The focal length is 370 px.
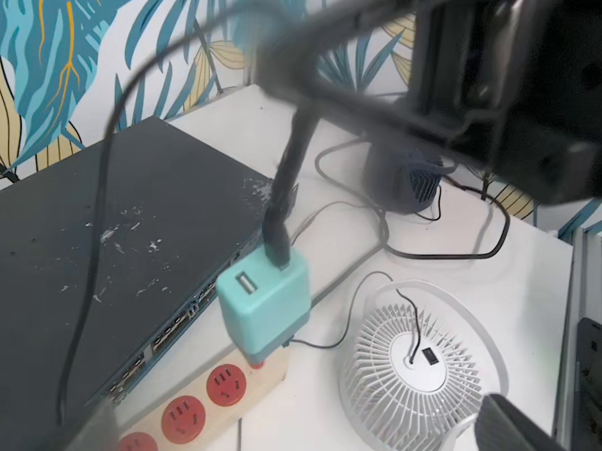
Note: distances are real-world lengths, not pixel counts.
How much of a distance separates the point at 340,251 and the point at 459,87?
43.9 cm

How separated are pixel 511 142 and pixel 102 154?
0.55 metres

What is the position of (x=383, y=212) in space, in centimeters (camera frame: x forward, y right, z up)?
(61.9, 13.5, 2.2)

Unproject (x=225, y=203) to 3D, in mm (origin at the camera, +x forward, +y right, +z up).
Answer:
(512, -104, 30)

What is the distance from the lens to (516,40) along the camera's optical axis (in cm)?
10.2

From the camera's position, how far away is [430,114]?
4.92 inches

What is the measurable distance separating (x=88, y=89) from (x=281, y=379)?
0.50 metres

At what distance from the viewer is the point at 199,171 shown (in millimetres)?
548

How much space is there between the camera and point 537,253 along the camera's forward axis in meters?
0.62

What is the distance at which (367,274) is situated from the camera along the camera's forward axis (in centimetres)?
52.8

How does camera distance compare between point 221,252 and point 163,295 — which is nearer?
point 163,295

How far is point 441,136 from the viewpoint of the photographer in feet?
0.40

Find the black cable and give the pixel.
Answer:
[100,200]

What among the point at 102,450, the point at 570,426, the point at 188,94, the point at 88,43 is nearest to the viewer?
the point at 102,450

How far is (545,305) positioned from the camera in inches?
21.34

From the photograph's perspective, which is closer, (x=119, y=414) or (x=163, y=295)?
(x=119, y=414)

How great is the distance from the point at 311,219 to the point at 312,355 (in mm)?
209

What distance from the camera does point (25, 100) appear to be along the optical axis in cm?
50.4
